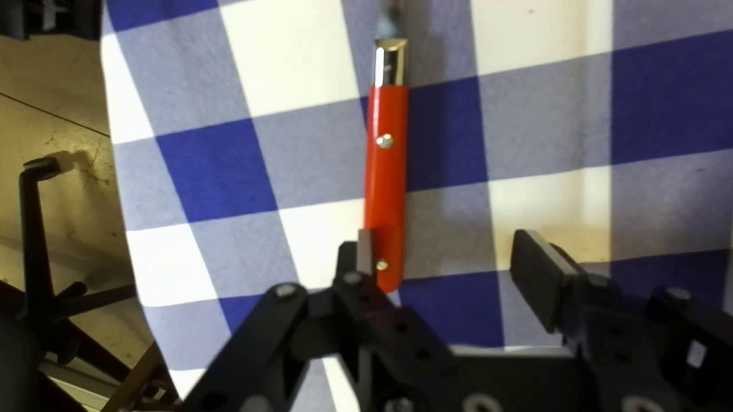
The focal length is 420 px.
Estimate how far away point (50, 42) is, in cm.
93.3
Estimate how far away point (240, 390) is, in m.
0.082
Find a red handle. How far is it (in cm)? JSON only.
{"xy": [387, 96], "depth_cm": 15.2}
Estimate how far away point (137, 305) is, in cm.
119.6
